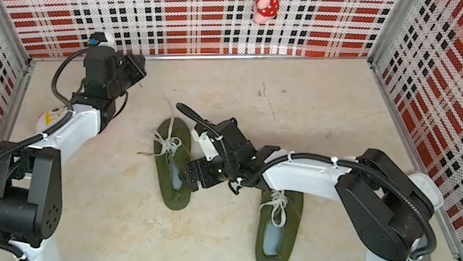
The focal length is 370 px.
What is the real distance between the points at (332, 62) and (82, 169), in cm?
86.4
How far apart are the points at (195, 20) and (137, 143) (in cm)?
43.2
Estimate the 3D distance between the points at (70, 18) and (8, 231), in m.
0.788
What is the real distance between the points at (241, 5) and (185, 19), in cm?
18.0
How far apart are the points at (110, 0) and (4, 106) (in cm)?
47.5
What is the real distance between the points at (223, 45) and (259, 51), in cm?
12.6
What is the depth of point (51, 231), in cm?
53.0
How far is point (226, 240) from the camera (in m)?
0.863
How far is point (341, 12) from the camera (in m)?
1.152
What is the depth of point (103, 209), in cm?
92.0
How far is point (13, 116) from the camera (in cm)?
111.8
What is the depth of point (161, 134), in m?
0.957
